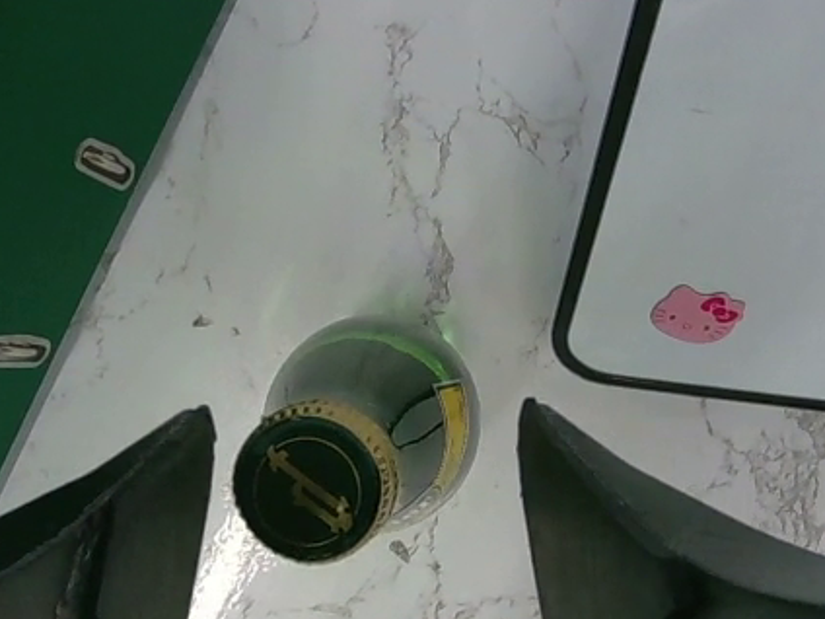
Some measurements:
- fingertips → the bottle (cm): 2.0
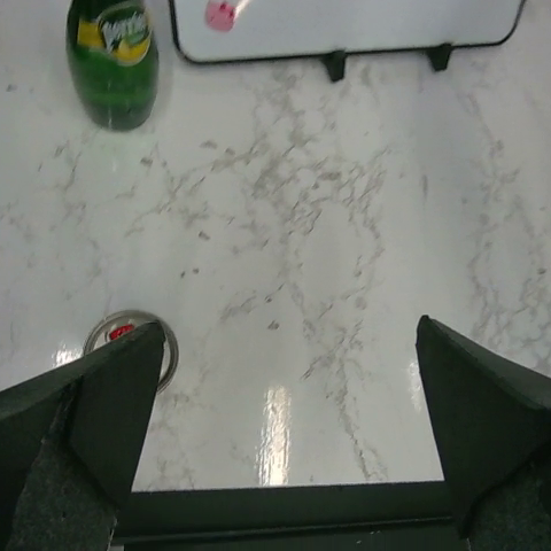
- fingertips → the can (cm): 26.7
